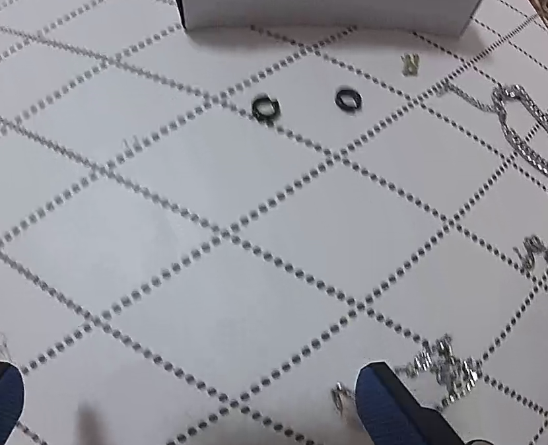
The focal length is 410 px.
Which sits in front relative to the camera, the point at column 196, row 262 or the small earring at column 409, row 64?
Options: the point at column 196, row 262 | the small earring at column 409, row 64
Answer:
the point at column 196, row 262
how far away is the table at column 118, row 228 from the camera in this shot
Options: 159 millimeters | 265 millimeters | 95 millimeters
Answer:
159 millimeters
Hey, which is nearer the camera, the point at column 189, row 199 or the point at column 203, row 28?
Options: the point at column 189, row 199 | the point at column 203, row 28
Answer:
the point at column 189, row 199
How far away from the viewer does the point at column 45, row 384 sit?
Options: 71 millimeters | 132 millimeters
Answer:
132 millimeters
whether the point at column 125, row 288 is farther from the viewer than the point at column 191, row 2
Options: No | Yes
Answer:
No
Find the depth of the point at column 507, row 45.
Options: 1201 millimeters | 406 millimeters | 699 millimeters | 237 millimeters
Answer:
237 millimeters
